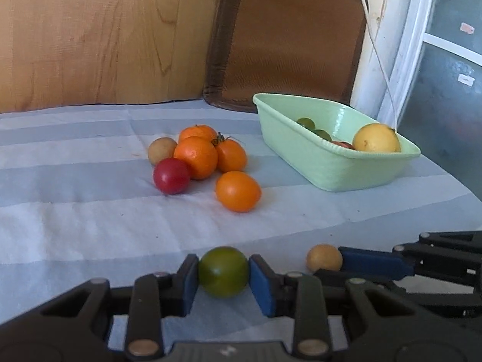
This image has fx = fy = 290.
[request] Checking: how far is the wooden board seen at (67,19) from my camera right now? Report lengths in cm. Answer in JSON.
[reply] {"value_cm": 31.1}
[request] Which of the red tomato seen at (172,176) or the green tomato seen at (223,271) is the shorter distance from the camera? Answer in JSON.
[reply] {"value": "green tomato"}
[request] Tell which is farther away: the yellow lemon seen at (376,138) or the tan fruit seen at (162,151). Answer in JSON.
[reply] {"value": "yellow lemon"}
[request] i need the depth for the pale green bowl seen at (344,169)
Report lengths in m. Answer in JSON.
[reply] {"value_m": 0.242}
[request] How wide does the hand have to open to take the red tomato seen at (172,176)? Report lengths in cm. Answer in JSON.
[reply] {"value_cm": 2.8}
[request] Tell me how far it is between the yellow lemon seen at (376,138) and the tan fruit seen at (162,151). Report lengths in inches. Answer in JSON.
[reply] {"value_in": 9.0}
